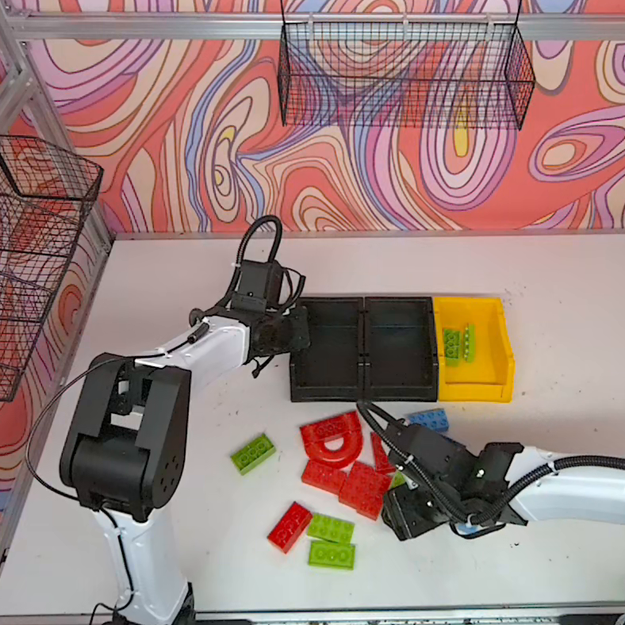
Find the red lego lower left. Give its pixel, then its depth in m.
(296, 518), 0.840 m
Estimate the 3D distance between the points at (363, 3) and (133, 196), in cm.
61.1
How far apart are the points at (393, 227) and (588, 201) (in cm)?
42.3
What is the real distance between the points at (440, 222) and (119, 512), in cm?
91.2
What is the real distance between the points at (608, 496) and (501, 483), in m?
0.118
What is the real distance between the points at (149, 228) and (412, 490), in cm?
83.2
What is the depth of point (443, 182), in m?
1.196
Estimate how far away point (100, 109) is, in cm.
104.5
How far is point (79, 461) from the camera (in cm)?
51.4
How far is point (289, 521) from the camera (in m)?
0.840
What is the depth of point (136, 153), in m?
1.122
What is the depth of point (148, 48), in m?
0.971
